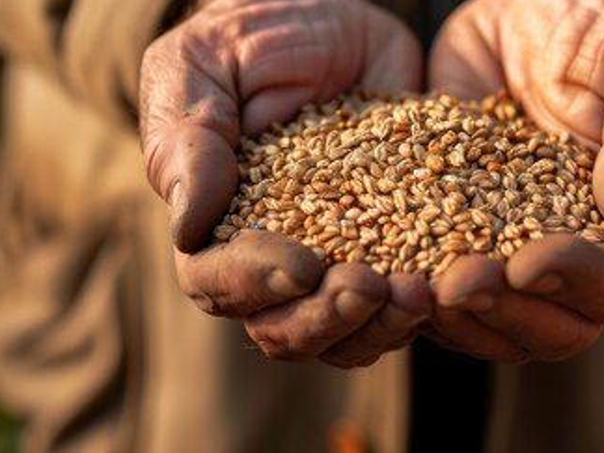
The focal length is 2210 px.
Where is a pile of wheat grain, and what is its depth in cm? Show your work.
Pixel: (412, 183)
Edges: (241, 183), (588, 183)
Apparent size = 588 - 241 = 347 px
Real size ~ 11.5 cm
Distance = focal length * real size / apparent size = 2210 * 11.5 / 347 = 73.2 cm
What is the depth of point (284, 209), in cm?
71.1
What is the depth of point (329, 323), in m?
0.647
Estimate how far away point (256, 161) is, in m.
0.733
